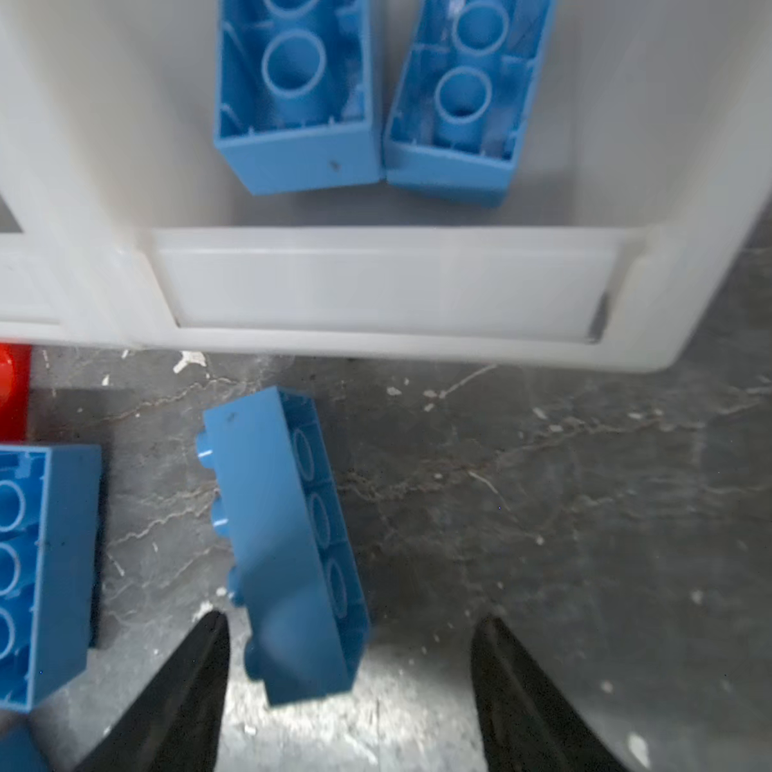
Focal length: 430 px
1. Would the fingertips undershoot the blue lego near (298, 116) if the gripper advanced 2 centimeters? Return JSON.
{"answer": true}
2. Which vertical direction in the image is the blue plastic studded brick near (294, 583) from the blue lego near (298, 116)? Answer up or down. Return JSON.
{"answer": "down"}
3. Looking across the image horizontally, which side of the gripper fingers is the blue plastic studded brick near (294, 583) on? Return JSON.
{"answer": "left"}
